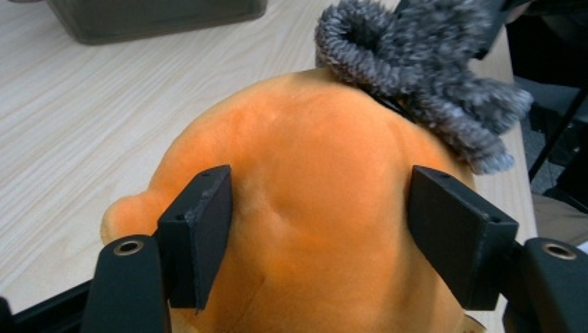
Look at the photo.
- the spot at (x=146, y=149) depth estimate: 8.2 in
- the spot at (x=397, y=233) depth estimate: 3.5 in
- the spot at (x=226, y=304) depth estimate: 3.7 in
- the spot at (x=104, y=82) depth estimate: 9.8 in
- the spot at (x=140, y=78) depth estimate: 10.1 in
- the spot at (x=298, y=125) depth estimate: 3.7 in
